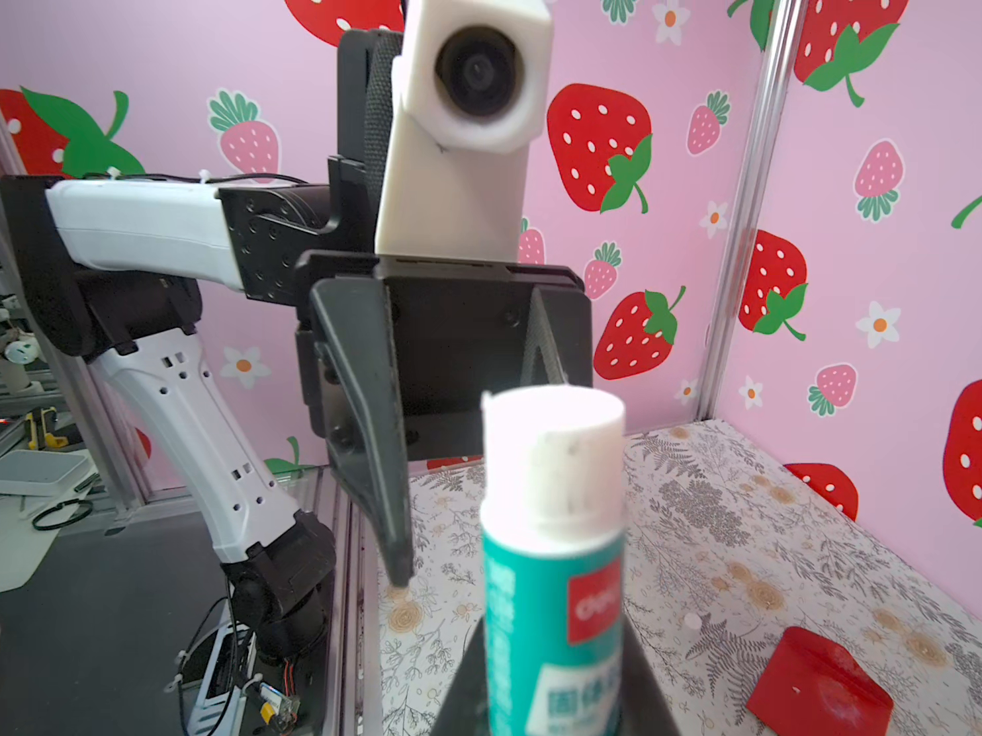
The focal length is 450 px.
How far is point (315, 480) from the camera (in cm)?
69.5
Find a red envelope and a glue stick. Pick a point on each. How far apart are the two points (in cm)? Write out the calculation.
Red envelope: pixel (816, 698), depth ≈ 44.8 cm
Glue stick: pixel (533, 717), depth ≈ 6.0 cm
Difference across the image ≈ 36.7 cm
Depth difference = 44.8 − 6.0 = 38.8 cm
Straight-line distance = √(difference across the image² + depth difference²) = √(36.7² + 38.8²) = 53.4 cm
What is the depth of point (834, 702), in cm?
44.5
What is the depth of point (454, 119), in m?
0.118
